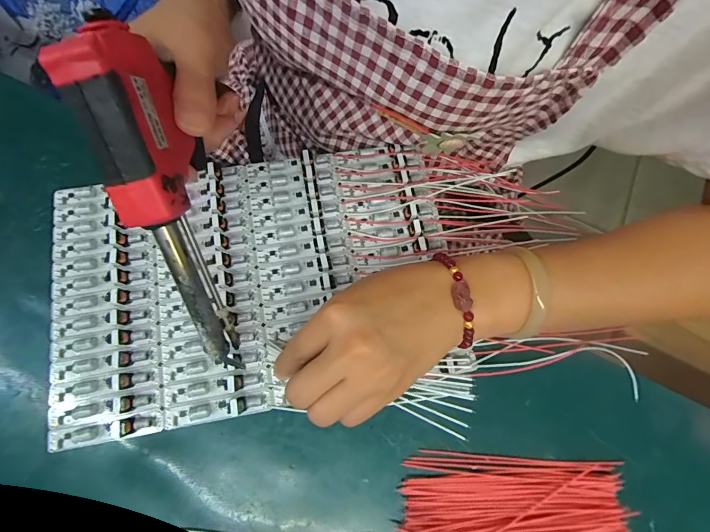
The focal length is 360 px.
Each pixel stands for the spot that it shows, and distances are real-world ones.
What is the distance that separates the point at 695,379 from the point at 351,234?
0.568 meters

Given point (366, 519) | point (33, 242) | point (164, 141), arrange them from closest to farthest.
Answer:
point (164, 141) → point (366, 519) → point (33, 242)

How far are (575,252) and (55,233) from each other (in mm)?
374

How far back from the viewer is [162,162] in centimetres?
17.5

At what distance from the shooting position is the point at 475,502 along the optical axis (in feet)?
0.807

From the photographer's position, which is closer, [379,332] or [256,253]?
[379,332]

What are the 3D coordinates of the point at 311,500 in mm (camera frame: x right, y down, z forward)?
(-30, 158, 244)

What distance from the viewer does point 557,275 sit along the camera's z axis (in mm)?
221

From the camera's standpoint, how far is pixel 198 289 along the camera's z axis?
20.0 cm

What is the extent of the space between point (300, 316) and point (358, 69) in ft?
0.555

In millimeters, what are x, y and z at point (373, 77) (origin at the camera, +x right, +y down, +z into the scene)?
(11, -109, 210)

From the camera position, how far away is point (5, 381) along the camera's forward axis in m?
0.252

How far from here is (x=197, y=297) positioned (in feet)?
0.660

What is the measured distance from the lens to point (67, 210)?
285 mm

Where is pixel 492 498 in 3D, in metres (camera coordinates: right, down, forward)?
(0.094, 0.159, 0.247)

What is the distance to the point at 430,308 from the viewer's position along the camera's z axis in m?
0.213

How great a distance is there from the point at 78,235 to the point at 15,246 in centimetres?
4.7

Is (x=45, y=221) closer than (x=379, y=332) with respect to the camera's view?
No

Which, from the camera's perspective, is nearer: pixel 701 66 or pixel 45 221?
pixel 701 66

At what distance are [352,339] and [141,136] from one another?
0.138 m

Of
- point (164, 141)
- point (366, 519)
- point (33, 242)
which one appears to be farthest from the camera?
point (33, 242)

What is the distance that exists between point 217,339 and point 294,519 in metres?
0.136

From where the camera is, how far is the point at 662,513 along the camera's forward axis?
0.831ft
